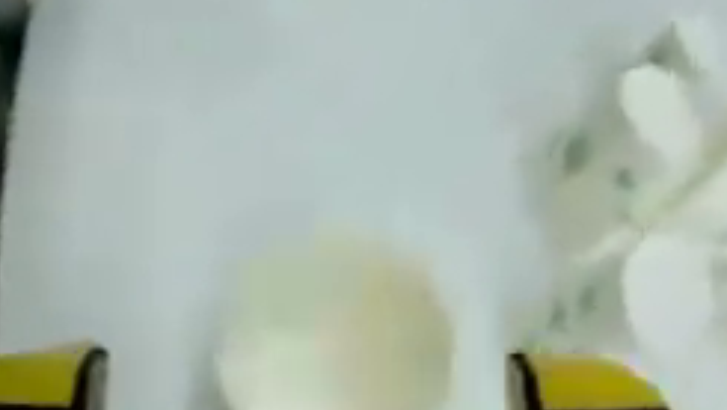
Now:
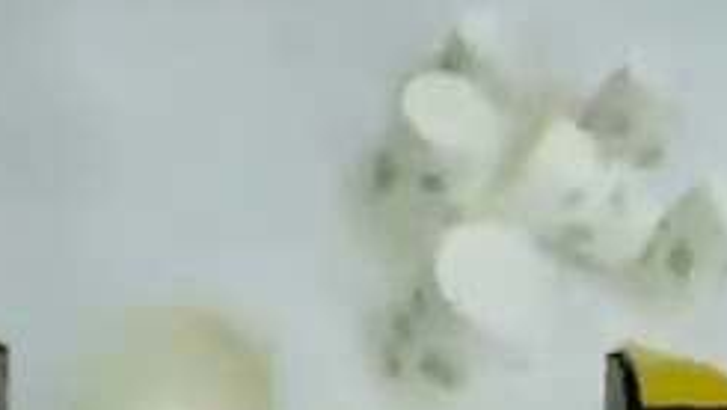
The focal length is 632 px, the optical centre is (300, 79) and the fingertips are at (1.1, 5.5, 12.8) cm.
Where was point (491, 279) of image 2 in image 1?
[662, 296]
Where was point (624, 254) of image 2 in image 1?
out of view
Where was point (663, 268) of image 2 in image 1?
out of view
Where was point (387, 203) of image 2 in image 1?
[571, 187]
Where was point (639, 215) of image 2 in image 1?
out of view
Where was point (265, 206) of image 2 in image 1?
[445, 154]
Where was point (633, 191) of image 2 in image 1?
out of view
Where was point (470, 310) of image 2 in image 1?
[636, 321]
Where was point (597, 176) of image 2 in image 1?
out of view
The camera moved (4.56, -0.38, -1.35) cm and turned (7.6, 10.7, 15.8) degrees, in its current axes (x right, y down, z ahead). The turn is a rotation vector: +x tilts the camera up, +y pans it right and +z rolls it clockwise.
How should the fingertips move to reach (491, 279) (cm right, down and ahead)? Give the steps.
In image 1: (662, 296)
Lens distortion: too large to triangulate
Estimated depth ≈ 22.0 cm
Right of the camera ≈ 7.1 cm
Down from the camera ≈ 7.4 cm
From the fingertips = (right, down, depth) − fingertips = (7.1, 7.4, 22.0) − (1.1, 5.5, 12.8) = (6.0, 1.9, 9.2) cm
Between the fingers? no
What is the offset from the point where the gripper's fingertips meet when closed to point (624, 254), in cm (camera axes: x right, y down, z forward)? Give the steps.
In image 1: out of view, so can't triangulate
Estimated depth ≈ 29.8 cm
Right of the camera ≈ 17.4 cm
Down from the camera ≈ 9.3 cm
From the fingertips = (right, down, depth) − fingertips = (17.4, 9.3, 29.8) − (1.1, 5.5, 12.8) = (16.3, 3.8, 17.0) cm
Between the fingers? no
